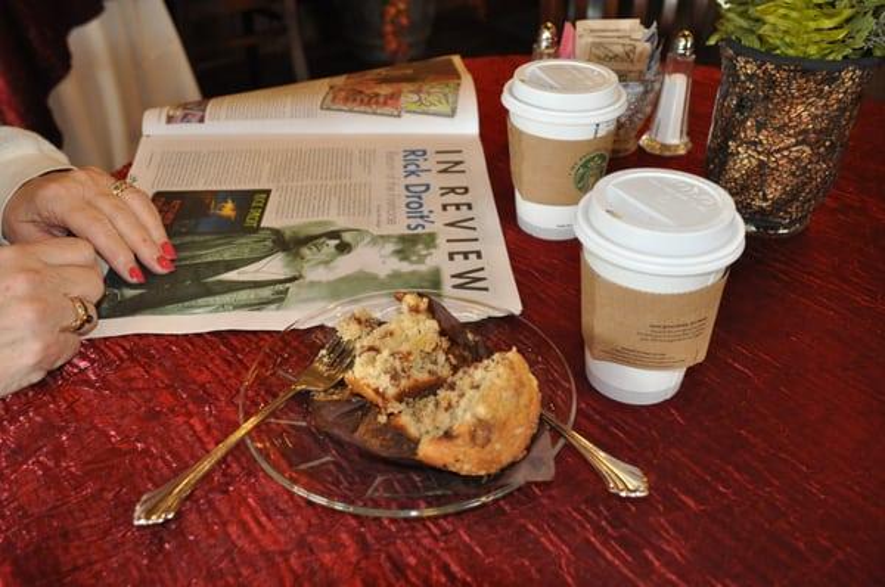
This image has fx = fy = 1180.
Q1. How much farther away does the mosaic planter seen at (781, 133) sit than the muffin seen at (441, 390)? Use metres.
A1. From the camera, the mosaic planter seen at (781, 133) is more distant than the muffin seen at (441, 390) by 0.122 meters.

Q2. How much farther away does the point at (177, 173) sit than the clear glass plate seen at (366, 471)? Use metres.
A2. From the camera, the point at (177, 173) is more distant than the clear glass plate seen at (366, 471) by 0.313 meters.

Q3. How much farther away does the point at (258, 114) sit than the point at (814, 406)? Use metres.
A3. From the camera, the point at (258, 114) is more distant than the point at (814, 406) by 0.327 meters.

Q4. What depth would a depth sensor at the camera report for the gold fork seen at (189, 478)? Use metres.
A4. Relative to the camera, the gold fork seen at (189, 478) sits at a depth of 0.612 meters.

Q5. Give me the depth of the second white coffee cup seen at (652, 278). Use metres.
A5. In this image, the depth of the second white coffee cup seen at (652, 278) is roughly 0.615 meters.

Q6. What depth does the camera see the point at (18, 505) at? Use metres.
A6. The camera is separated from the point at (18, 505) by 0.612 meters.

